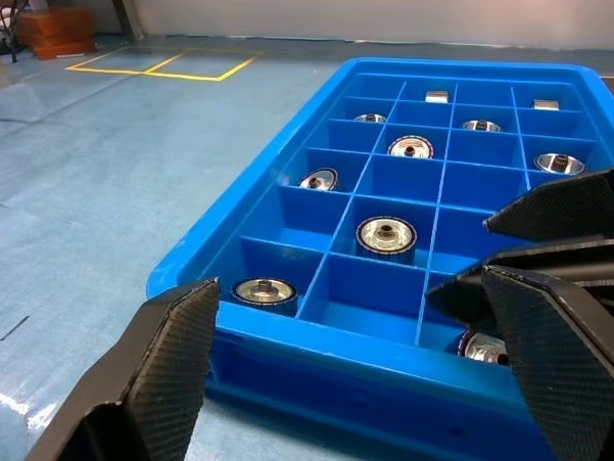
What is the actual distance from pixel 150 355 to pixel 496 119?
0.34 metres

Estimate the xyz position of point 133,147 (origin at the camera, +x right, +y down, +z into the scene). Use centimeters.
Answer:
(-19.2, -9.2, 44.8)

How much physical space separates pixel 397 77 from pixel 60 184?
338mm

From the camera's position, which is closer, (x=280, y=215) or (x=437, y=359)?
(x=437, y=359)

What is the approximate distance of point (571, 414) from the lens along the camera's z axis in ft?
0.23

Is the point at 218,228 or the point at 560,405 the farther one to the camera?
the point at 218,228

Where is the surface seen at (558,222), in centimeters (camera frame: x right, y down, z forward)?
(10.0, -0.3, 15.8)

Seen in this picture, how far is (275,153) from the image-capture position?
262mm

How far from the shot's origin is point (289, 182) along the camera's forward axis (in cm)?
28.0

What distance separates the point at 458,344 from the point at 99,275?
235mm

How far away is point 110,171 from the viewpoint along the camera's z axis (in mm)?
406

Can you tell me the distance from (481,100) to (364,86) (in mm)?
111

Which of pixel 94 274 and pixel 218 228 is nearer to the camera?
pixel 218 228

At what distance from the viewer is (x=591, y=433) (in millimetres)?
65

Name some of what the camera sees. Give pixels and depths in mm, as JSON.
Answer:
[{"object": "blue tray", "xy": [225, 222], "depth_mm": 210}]

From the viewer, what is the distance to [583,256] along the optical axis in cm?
11.4

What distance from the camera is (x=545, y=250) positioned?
0.12m

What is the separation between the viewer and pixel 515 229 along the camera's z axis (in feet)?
0.56
